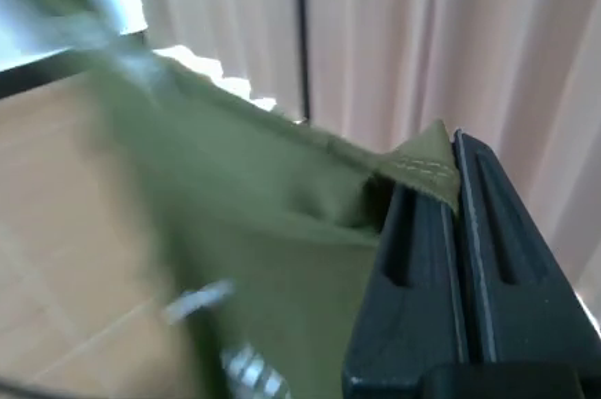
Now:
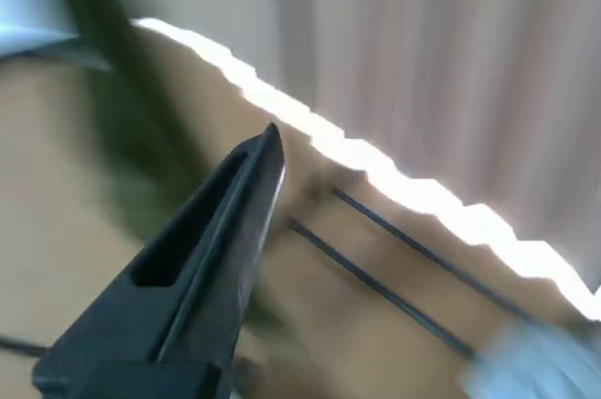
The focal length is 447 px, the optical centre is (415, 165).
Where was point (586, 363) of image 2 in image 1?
out of view
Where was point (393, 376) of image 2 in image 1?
out of view
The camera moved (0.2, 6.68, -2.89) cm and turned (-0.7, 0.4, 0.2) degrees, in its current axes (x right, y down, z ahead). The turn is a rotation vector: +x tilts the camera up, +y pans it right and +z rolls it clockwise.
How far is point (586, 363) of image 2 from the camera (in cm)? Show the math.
In image 1: out of view, so can't triangulate
Depth by eye ≈ 45.6 cm
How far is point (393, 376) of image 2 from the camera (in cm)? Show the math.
In image 1: out of view, so can't triangulate
Depth by eye ≈ 91.7 cm
